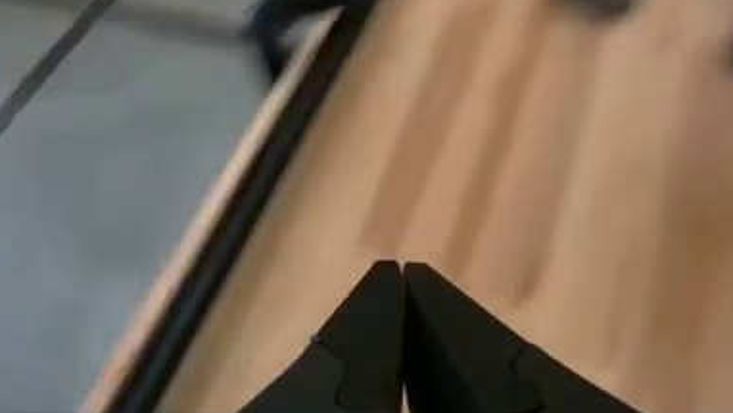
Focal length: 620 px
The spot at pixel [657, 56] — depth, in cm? roughly 44.0 centimetres
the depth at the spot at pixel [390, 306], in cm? roughly 8.6 centimetres
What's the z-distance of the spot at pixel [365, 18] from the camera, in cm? roughly 49.7 centimetres
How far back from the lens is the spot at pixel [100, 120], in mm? roughly 1623 millimetres
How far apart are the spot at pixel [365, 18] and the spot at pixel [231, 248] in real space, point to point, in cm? roughly 22.2 centimetres
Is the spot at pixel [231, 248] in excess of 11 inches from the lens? yes
